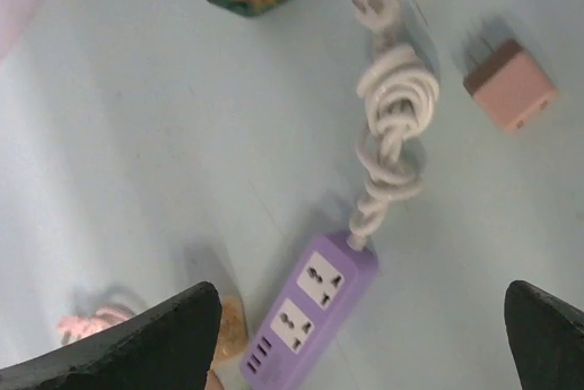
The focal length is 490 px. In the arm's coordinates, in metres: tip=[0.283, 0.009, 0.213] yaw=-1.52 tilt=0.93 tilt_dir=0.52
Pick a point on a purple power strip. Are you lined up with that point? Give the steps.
Purple power strip: pixel (329, 279)
Going straight down, the gripper lands at: (524, 236)
Error right in the picture ≈ -0.135 m
Error up in the picture ≈ -0.035 m
Picture right, in the arm's axes = (cos(yaw), sin(yaw)) = (cos(-1.52), sin(-1.52)) = (0.051, -0.999)
Picture up, in the arm's axes = (-sin(yaw), cos(yaw)) = (0.999, 0.051)
Move = error right · picture right + error up · picture up = -0.135 · (0.051, -0.999) + (-0.035) · (0.999, 0.051) = (-0.042, 0.133) m
New position = tip + move = (0.283, 0.009) + (-0.042, 0.133) = (0.241, 0.142) m
Length of the move = √((-0.042)² + 0.133²) = 0.139 m
Lined up (within 0.02 m)? 0.139 ≥ 0.02, so no
